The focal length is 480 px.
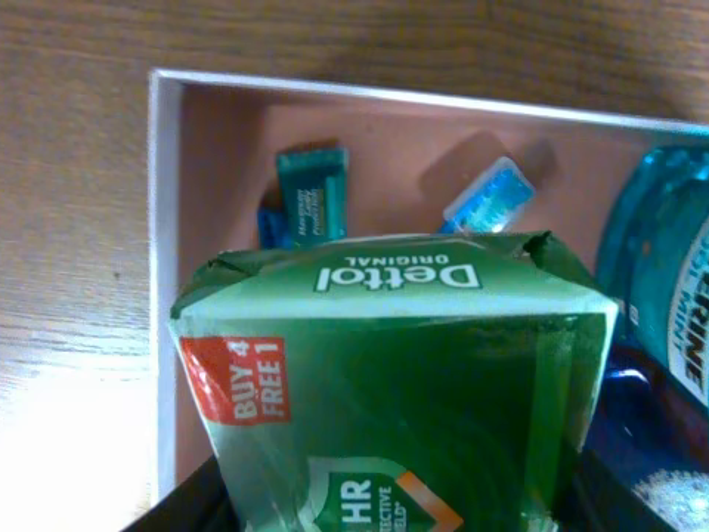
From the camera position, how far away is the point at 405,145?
0.686ft

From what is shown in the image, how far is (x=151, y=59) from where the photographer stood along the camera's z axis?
227 millimetres

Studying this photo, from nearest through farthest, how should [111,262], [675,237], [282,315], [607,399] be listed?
[282,315], [675,237], [607,399], [111,262]

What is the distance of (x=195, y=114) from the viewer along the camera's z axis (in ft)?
0.504

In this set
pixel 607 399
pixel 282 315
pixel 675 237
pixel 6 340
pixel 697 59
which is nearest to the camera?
pixel 282 315

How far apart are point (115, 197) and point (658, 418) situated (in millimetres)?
271

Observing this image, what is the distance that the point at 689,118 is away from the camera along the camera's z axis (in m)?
0.188

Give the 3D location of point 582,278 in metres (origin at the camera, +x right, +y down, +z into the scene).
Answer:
(0.029, 0.002, 0.060)

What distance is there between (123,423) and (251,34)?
219mm

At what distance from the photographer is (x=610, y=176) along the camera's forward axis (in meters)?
0.196

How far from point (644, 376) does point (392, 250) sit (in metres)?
0.191

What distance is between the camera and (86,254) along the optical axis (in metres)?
0.257

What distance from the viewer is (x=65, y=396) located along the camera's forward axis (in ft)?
0.920

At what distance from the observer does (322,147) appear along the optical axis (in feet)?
0.709

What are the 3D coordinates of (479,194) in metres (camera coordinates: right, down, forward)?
(0.052, -0.029, 0.195)

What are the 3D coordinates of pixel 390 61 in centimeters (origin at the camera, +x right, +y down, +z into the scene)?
(1.6, -8.8, 20.5)

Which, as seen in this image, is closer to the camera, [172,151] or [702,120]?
[172,151]

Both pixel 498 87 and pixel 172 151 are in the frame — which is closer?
pixel 172 151

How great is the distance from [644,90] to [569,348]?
182 mm

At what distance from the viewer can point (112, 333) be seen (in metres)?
0.264

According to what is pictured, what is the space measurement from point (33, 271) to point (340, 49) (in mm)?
201

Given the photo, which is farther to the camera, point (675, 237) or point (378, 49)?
point (378, 49)
